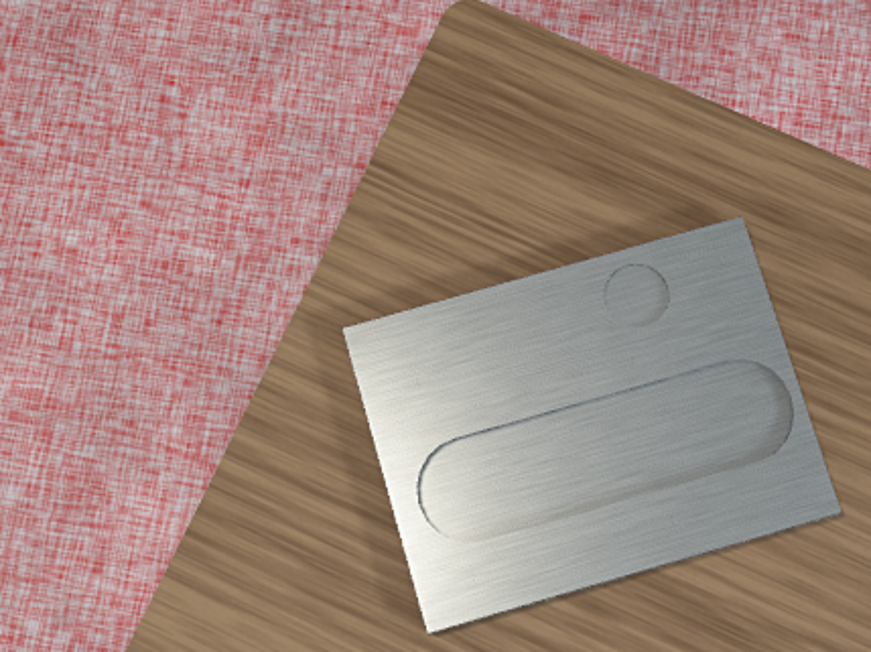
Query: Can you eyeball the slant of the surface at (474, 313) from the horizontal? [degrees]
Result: 0°.
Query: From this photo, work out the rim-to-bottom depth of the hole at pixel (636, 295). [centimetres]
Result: 0.3 cm.
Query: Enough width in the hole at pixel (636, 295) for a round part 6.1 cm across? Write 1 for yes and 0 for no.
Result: 0
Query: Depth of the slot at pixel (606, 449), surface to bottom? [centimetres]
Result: 0.7 cm.
